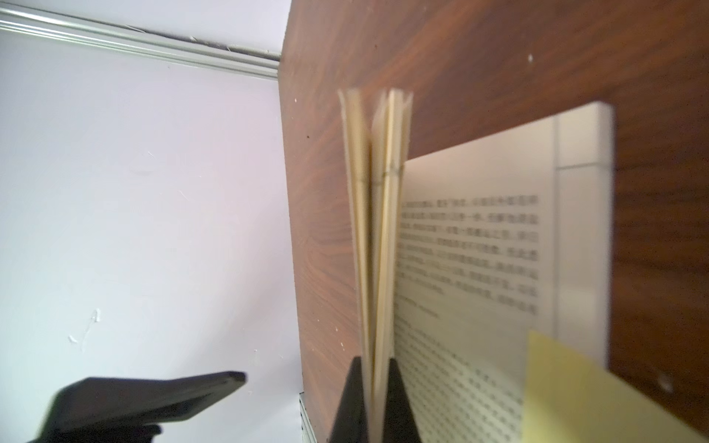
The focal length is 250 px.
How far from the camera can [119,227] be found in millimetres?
469

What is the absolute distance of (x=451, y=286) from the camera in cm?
12.3

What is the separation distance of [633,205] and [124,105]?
0.698 meters

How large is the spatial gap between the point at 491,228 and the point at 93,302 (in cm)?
65.7

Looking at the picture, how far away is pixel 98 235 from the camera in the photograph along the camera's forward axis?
1.497 feet

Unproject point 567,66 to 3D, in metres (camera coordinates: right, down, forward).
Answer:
(0.063, -0.045, 0.076)

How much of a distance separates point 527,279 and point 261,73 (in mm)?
658

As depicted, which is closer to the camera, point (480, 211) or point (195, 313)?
point (480, 211)

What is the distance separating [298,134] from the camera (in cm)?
42.0

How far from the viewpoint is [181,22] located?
0.477 m

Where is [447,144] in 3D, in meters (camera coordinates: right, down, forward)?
(0.042, -0.035, 0.121)

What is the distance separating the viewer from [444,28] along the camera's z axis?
0.393 ft

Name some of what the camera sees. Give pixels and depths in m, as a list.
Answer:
- printed page (472,249): 0.111 m

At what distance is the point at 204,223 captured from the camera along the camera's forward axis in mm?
525

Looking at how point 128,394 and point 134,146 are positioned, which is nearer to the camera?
point 128,394

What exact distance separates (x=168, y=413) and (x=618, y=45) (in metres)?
0.290

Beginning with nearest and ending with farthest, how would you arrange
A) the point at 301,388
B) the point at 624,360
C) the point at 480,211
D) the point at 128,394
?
the point at 624,360 < the point at 480,211 < the point at 128,394 < the point at 301,388

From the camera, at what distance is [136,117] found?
1.585ft
